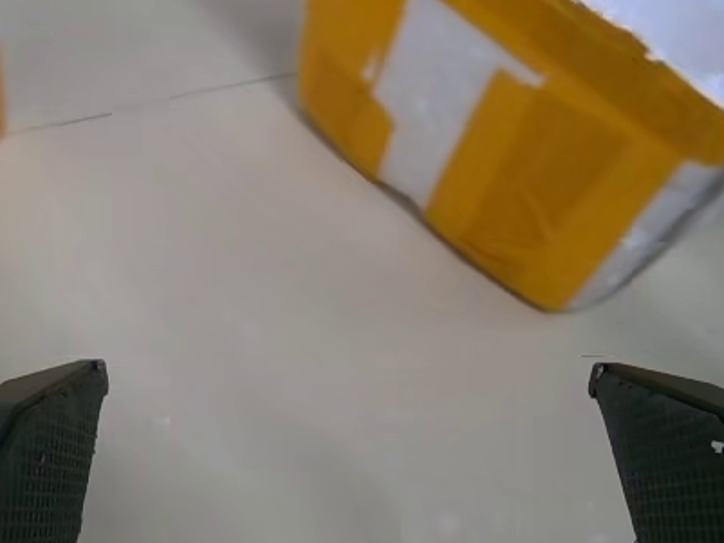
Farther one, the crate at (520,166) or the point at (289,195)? the point at (289,195)
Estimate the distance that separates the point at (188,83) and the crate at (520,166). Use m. 0.161 meters
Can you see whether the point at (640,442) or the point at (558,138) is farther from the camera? the point at (558,138)
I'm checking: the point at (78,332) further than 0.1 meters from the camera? yes
